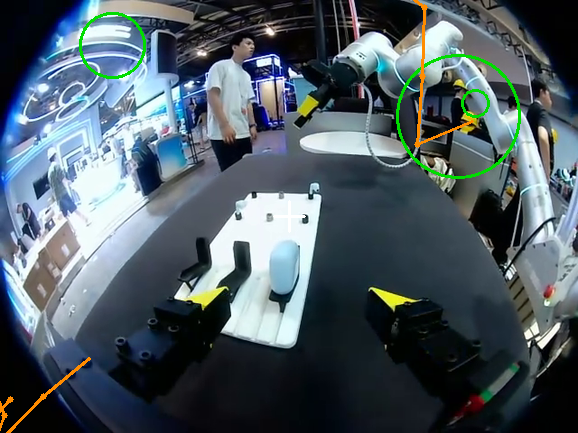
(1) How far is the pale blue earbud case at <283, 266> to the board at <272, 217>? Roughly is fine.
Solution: around 16 cm
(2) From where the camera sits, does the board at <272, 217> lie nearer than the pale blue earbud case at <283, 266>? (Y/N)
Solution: N
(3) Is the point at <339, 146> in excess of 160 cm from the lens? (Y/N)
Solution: N
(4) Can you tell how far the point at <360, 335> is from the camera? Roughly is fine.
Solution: around 15 cm
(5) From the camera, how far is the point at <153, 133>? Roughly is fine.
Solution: around 224 cm
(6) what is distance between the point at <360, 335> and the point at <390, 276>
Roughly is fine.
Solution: around 9 cm
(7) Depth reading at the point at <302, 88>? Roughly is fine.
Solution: around 121 cm
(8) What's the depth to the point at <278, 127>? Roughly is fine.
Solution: around 538 cm
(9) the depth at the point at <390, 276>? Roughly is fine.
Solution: around 21 cm
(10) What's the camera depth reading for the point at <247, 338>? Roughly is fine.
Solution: around 15 cm
